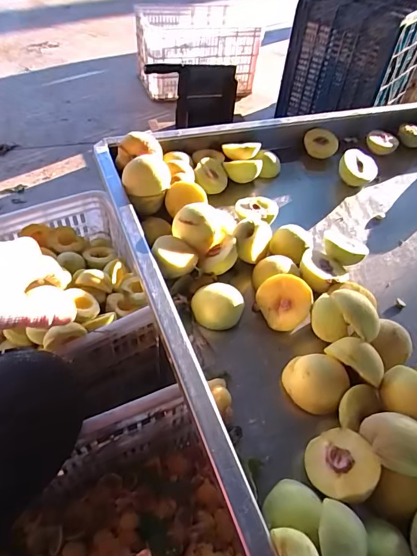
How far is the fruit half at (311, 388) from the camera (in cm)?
41.7
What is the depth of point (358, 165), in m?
0.680
